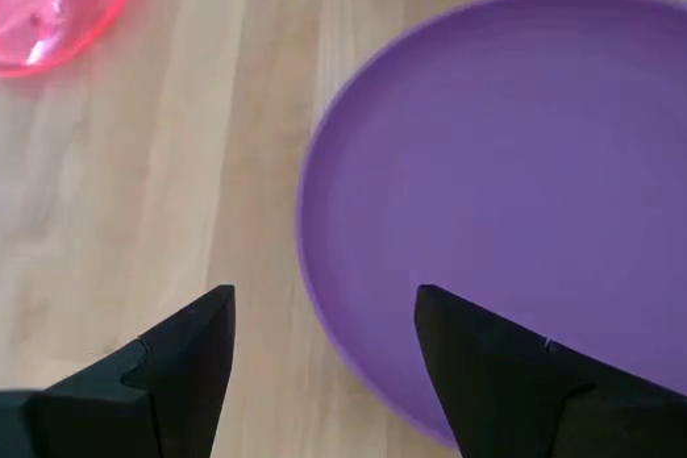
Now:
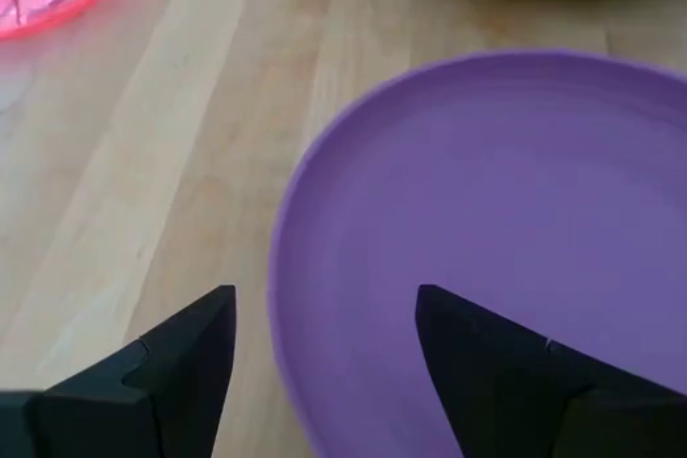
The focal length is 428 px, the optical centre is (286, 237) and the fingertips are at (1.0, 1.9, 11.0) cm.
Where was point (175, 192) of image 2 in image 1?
[221, 174]
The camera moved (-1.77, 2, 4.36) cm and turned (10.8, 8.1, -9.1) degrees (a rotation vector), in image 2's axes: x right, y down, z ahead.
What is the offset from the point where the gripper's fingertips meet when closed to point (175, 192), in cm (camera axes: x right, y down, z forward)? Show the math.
Same point in image 1: (221, 174)
Lens distortion: small
With the camera's turn undone = (221, 174) rotated by (-10.8, -8.1, 9.1) degrees = (163, 240)
Shift in y = 240 - 192 = 48 px
Pixels from centre = 240 - 237 = 3 px
Depth = (focal length · move down - pixels from centre · move ahead) / shift = (428 · 2 - 3 · 4.36) / 48 = (856 - 13.08) / 48 = 842.92 / 48 = 17.6 cm
Right of the camera = (x - centre x) · depth / focal length = (175 - 286) · 17.6 / 428 = -4.6 cm
Down from the camera = (y - centre y) · depth / focal length = (192 - 237) · 17.6 / 428 = -1.9 cm
Offset = (right, down, depth) - fingertips = (-4.6, -1.9, 17.6) - (1.0, 1.9, 11.0) = (-5.6, -3.8, 6.6) cm
Between the fingers? no
